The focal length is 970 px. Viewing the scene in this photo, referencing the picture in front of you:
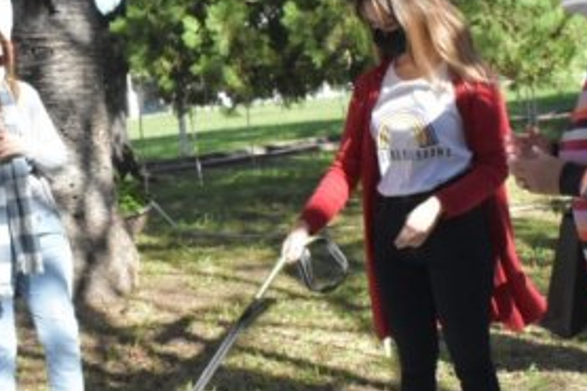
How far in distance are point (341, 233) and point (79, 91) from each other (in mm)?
3601

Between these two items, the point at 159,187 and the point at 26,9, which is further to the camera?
the point at 159,187

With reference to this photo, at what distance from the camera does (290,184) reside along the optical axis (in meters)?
15.0

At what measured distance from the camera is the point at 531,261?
310 inches

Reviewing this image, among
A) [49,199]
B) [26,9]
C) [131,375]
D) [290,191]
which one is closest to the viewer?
[49,199]

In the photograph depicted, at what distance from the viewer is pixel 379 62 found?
3.42 meters

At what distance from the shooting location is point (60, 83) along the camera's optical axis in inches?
284

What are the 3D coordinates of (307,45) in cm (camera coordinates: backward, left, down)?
(-1089, -14, -166)

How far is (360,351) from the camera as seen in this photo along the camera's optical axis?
584 cm

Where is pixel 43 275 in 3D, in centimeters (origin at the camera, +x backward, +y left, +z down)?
(-410, 109, 35)

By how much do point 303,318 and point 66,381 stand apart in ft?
8.64

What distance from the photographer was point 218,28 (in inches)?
443

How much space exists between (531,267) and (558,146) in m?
5.06

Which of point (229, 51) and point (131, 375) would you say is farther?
point (229, 51)

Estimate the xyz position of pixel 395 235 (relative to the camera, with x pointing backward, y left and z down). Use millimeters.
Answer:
(-3273, -334, 134)

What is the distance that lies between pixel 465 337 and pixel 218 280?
5.13 meters

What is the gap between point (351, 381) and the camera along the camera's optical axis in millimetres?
5273

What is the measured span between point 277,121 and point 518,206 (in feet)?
95.3

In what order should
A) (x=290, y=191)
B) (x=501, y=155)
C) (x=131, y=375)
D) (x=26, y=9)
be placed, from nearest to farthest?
(x=501, y=155), (x=131, y=375), (x=26, y=9), (x=290, y=191)

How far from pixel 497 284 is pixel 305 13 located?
7.84m

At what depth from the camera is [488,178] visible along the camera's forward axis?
3.13 meters

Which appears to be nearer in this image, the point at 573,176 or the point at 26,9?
the point at 573,176

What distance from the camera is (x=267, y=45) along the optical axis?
37.5 feet
